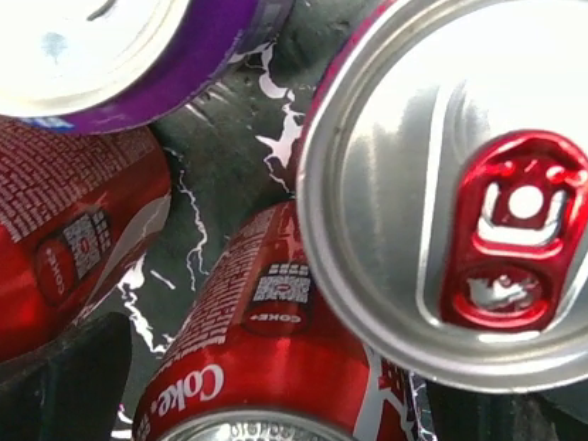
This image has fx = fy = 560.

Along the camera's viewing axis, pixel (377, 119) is 6 cm out.
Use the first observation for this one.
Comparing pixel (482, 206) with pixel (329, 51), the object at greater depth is pixel (329, 51).
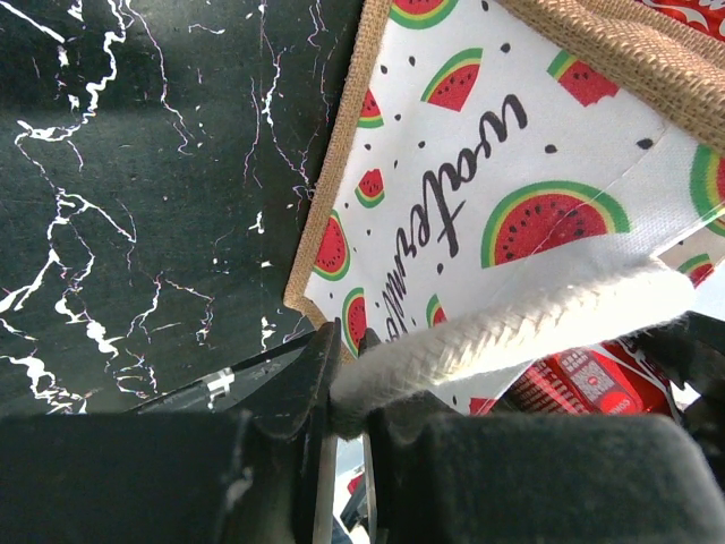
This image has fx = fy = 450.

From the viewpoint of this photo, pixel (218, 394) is 35 cm away.
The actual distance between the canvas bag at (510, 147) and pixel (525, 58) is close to 3 cm.
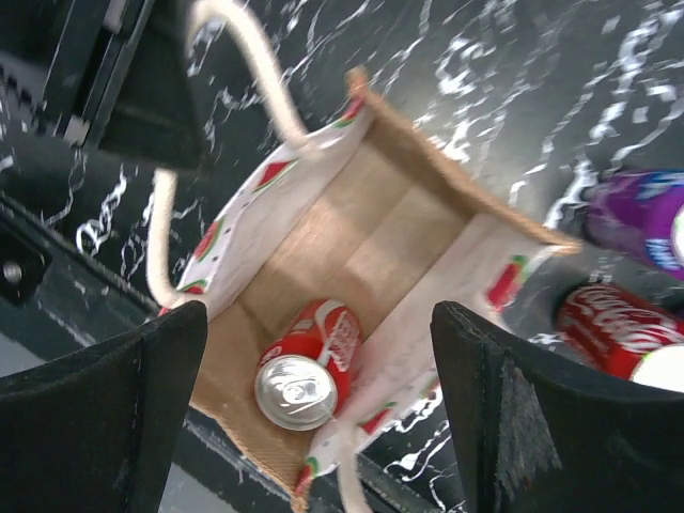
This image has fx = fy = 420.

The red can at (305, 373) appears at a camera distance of 27 cm.
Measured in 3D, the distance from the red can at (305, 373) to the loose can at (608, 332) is 20 cm.
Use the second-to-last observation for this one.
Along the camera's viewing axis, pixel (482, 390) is 16 cm out.
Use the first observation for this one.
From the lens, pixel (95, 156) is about 15 cm away.
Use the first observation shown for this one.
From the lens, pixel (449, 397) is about 13 cm away.
